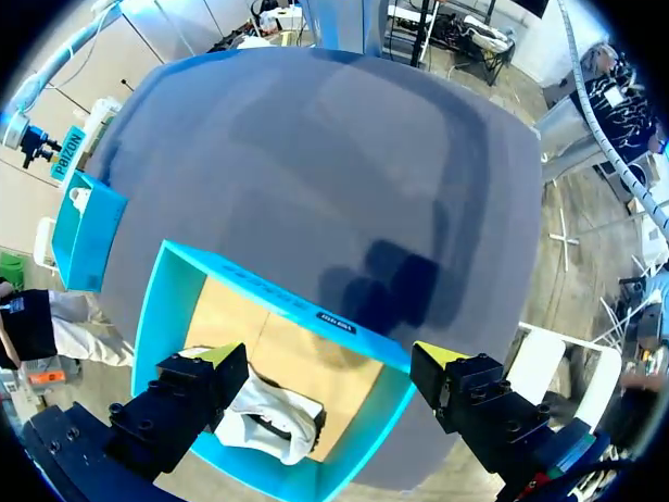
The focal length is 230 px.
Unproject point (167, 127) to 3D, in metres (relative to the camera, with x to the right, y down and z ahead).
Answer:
(-0.499, -0.379, 0.482)

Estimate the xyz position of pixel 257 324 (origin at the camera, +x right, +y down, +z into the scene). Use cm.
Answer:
(-13.2, 12.6, 36.6)

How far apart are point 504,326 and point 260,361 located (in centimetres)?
45.8

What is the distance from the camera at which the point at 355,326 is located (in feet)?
1.068

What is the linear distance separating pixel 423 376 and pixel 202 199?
0.490 m

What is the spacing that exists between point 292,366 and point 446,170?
46.0cm

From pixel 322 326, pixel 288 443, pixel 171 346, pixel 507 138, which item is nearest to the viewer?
pixel 322 326

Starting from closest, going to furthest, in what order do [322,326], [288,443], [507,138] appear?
[322,326]
[288,443]
[507,138]

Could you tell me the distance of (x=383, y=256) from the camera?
1.222 ft

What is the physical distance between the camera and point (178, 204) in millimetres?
425

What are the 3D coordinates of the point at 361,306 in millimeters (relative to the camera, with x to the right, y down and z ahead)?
(43, 90, 361)

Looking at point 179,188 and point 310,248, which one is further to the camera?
point 179,188

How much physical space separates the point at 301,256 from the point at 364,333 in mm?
163

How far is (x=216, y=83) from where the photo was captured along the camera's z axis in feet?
1.625

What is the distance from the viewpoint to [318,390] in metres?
0.338

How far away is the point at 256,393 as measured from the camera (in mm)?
284

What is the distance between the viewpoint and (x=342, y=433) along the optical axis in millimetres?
320

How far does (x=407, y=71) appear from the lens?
17.52 inches

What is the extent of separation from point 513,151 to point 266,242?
59.5 cm

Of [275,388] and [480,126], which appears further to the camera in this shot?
[480,126]

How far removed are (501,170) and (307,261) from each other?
45.6 centimetres

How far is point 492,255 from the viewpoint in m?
0.358
